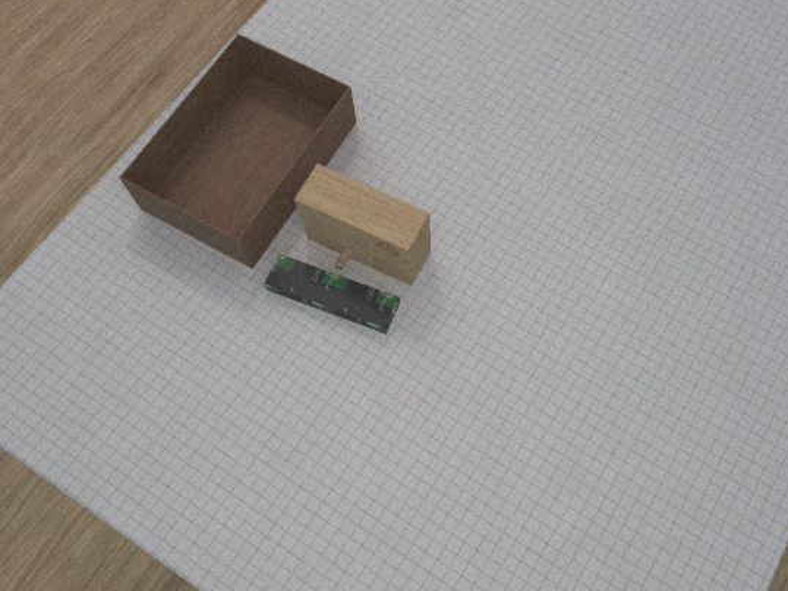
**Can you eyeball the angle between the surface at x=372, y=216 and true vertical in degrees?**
90

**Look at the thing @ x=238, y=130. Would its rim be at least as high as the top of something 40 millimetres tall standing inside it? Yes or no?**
yes

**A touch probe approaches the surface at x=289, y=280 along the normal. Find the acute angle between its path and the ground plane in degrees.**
90

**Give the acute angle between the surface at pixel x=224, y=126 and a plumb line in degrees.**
90

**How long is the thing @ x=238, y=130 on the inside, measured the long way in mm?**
225

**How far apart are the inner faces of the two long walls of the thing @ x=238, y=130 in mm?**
155

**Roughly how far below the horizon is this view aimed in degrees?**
68

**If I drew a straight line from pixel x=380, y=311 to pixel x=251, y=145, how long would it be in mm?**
279

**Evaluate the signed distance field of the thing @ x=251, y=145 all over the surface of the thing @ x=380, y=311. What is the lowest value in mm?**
23

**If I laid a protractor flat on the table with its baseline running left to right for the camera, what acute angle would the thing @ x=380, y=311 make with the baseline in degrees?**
23

